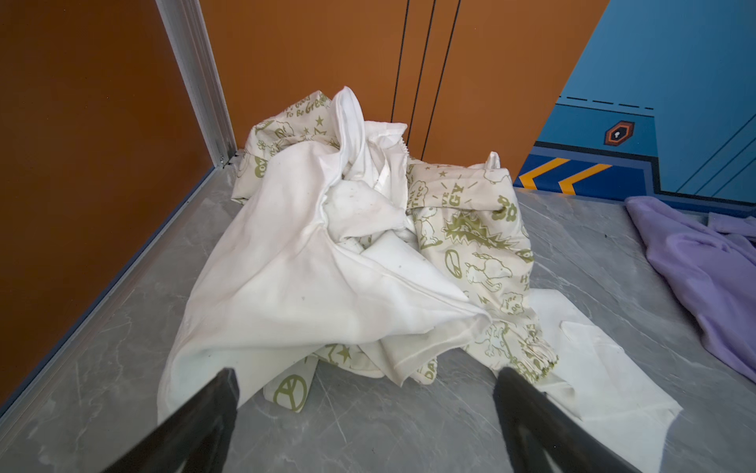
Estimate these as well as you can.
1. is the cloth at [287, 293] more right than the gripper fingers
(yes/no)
no
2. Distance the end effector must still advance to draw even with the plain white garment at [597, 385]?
about 11.7 centimeters
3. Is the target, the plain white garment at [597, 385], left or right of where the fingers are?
right
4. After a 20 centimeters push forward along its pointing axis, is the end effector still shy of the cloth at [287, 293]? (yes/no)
no
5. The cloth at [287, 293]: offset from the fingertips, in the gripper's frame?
6.2 centimeters left, 4.4 centimeters down and 10.3 centimeters forward
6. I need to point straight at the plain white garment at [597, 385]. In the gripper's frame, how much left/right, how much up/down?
24.2 centimeters right and 17.2 centimeters down
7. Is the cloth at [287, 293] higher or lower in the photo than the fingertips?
higher
